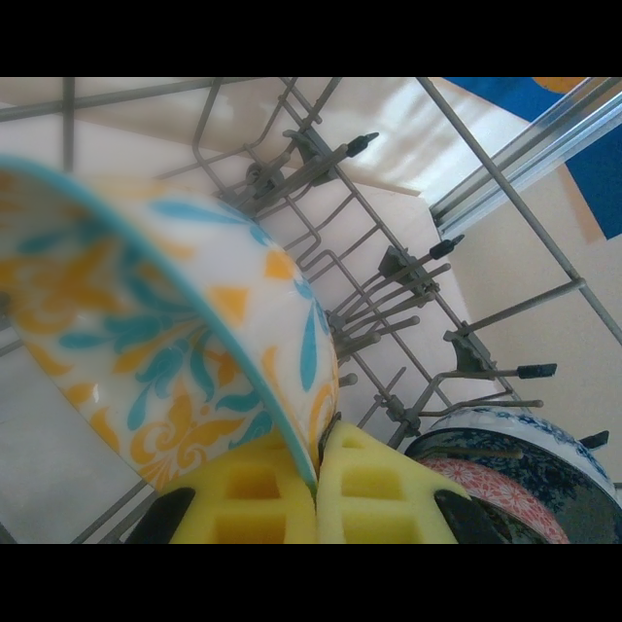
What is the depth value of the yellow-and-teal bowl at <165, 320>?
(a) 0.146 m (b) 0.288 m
(a) 0.146 m
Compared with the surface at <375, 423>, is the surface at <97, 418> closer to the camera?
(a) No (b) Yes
(b) Yes
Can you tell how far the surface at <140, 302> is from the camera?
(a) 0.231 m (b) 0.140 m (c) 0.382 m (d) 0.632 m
(b) 0.140 m
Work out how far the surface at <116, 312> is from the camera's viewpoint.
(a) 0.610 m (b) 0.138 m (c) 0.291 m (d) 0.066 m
(b) 0.138 m
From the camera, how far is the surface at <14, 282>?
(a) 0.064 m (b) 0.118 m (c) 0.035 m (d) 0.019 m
(b) 0.118 m
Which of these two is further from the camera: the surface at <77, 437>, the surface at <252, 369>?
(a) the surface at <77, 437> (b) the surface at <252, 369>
(a) the surface at <77, 437>
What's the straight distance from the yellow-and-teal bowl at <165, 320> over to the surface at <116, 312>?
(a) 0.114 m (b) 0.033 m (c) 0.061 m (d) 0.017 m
(d) 0.017 m
